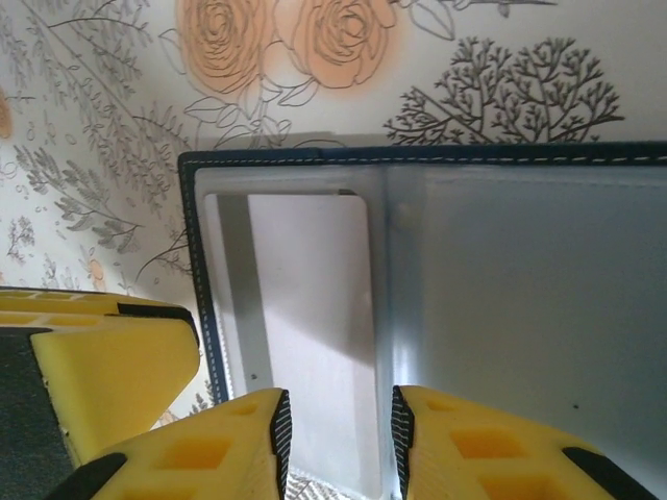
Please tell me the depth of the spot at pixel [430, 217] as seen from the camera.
0.094 meters

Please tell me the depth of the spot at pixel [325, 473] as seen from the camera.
0.124 meters

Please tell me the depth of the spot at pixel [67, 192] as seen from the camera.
0.193 meters

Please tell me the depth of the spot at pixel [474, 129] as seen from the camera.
0.085 meters

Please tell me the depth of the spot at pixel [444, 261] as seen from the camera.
0.095 meters

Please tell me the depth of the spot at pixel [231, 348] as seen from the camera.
0.131 meters

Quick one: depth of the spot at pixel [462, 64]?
0.083 meters

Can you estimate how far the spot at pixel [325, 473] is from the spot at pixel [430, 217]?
0.086 meters

